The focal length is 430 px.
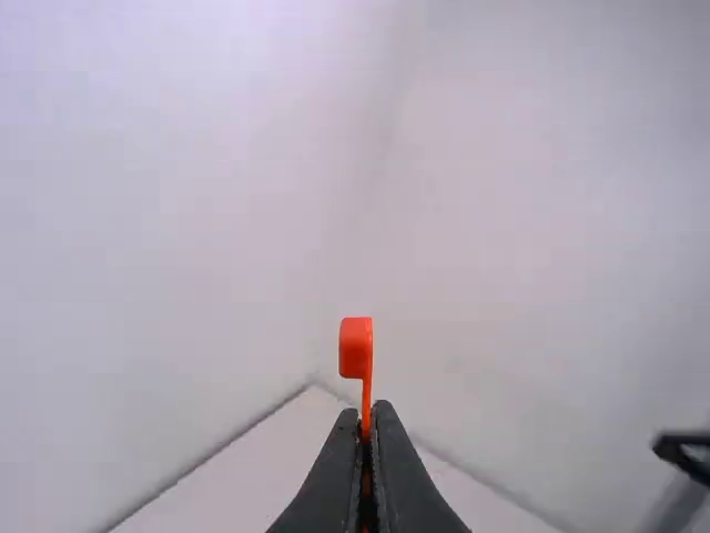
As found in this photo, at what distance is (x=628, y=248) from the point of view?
79.7cm

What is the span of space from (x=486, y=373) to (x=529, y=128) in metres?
0.52

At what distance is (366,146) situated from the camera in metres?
0.90

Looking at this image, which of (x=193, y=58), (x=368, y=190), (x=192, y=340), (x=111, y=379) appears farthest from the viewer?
(x=368, y=190)

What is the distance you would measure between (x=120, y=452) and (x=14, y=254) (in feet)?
1.11

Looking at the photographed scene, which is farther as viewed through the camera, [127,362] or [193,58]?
[127,362]

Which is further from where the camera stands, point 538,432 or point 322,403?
point 322,403

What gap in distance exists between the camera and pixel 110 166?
423mm

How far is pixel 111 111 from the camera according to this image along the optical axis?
404 mm

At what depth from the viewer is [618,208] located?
79.5 cm

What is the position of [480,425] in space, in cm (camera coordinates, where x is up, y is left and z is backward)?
(-34.6, -26.0, -96.4)

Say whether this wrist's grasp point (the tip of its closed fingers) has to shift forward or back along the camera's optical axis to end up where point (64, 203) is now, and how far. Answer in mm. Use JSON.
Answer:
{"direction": "forward", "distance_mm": 303}

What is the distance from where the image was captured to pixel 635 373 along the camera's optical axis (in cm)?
82.2

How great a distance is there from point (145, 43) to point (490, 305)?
0.76 meters

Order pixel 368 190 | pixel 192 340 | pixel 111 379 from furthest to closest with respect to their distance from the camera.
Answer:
pixel 368 190
pixel 192 340
pixel 111 379

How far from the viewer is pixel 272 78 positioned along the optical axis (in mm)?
579

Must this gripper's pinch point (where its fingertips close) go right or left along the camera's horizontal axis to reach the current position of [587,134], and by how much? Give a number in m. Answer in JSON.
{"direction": "right", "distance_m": 0.414}

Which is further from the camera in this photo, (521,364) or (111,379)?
(521,364)

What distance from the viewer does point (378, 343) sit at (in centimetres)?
104.2

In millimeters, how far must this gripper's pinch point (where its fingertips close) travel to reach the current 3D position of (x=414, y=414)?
991

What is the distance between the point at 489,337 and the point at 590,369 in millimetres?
202

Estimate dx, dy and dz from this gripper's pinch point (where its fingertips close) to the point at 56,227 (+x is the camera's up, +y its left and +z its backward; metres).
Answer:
(0.075, 0.287, -0.303)

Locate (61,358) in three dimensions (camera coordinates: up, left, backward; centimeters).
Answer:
(-9.2, 32.0, -45.3)

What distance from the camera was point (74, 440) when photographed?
509 millimetres

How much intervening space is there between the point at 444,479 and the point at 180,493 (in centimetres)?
54.1

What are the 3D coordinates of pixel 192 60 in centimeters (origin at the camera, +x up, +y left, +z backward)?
(22.5, 18.5, -46.1)

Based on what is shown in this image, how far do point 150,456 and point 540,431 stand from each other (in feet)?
2.45
